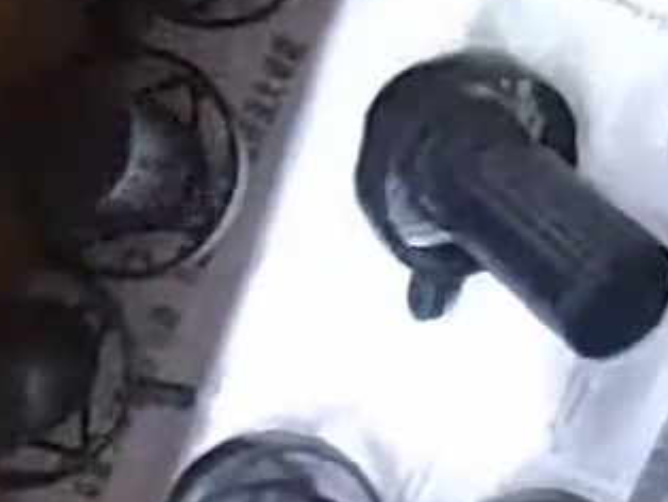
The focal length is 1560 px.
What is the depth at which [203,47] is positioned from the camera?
71.8 centimetres

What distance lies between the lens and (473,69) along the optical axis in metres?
0.66

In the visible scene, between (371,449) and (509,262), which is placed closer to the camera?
(509,262)

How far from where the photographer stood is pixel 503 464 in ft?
2.39

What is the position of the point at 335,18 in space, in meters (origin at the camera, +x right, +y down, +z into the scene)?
(0.001, -0.107, 0.726)

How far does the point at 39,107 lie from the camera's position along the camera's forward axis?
66.8cm

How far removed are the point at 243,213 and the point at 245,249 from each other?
0.02m

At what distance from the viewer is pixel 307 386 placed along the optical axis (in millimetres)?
740

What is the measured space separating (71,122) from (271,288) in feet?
0.41

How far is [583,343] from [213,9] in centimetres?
22.2

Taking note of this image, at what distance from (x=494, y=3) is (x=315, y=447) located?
0.719 feet

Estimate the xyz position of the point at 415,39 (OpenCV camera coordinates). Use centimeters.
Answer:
(3.8, -9.8, 72.5)

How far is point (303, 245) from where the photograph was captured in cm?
73.6

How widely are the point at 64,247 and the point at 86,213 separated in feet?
0.06

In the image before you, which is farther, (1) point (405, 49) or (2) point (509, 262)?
(1) point (405, 49)

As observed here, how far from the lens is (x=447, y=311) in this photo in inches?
29.07

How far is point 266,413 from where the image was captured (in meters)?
0.74

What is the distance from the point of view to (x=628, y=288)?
59.3 centimetres

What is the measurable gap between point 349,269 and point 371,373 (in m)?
0.05

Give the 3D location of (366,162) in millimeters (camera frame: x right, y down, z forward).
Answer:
(14, -38, 670)

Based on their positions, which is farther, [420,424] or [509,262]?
[420,424]
